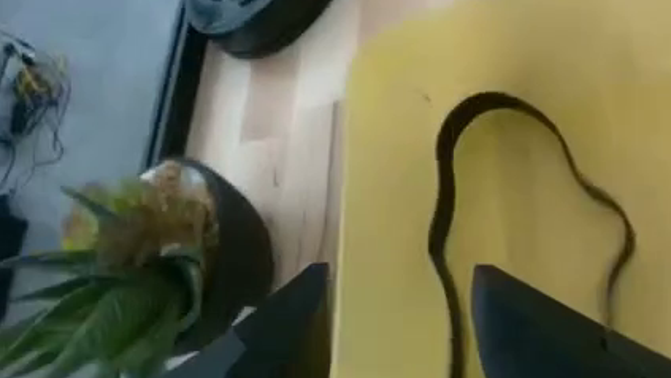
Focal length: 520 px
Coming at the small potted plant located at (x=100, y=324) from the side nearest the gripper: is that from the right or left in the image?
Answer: right
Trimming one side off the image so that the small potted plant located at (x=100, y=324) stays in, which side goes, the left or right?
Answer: right
